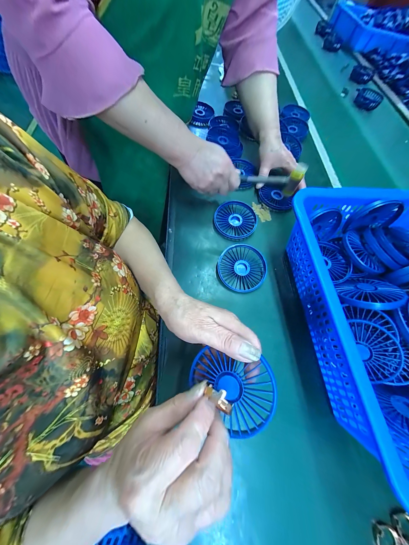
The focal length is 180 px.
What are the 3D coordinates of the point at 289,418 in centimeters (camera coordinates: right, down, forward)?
(12.4, 21.5, 27.1)

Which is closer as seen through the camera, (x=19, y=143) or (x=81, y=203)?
(x=19, y=143)

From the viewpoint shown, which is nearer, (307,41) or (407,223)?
(407,223)

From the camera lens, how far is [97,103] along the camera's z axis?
0.251 m

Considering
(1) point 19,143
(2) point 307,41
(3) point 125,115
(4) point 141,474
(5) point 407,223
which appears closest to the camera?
(4) point 141,474

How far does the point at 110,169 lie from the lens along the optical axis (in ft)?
1.497

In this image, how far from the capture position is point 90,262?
20.4 cm

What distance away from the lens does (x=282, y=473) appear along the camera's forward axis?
0.807 feet

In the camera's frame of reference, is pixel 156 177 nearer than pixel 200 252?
No

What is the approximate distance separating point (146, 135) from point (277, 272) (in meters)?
0.328

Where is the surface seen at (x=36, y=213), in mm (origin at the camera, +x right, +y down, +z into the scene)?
(-141, -50, 155)

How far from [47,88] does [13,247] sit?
268 millimetres

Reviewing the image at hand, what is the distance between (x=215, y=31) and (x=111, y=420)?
67.1 cm

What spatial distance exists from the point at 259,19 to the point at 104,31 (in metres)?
0.440

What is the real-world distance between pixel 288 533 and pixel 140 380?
259 millimetres

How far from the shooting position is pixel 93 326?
0.656 feet

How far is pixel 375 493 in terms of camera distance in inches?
9.40

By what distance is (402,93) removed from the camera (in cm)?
86.7

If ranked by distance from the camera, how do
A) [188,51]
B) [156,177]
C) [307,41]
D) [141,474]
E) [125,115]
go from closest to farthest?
1. [141,474]
2. [125,115]
3. [188,51]
4. [156,177]
5. [307,41]

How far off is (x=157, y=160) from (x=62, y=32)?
0.223 metres

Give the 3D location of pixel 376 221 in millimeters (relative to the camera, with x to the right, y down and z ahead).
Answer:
(322, -96, 347)

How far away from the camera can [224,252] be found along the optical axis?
351mm

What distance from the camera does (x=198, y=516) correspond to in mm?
119
